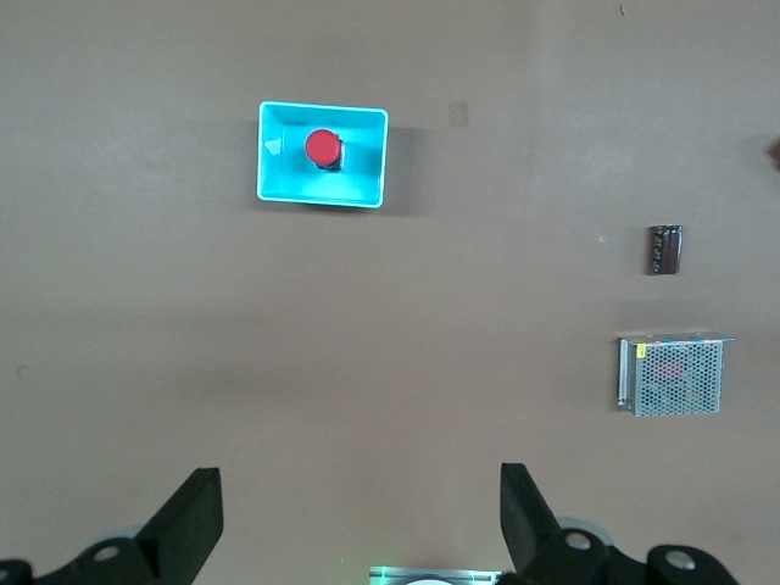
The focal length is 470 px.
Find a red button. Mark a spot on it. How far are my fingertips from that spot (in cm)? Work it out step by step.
Where the fingertips would meet: pixel (364, 476), depth: about 16.4 cm
Red button: pixel (323, 145), depth: about 52.7 cm
Ahead = object depth - fingertip depth = 52.7 - 16.4 = 36.3 cm
Right of the fingertips: about -6.8 cm
Down from the fingertips: about -23.2 cm
Straight-line distance = sqrt(ahead^2 + right^2 + down^2) = sqrt(36.3^2 + (-6.8)^2 + (-23.2)^2) = 43.6 cm
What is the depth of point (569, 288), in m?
0.617
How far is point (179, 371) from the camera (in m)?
0.637
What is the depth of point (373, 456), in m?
0.648
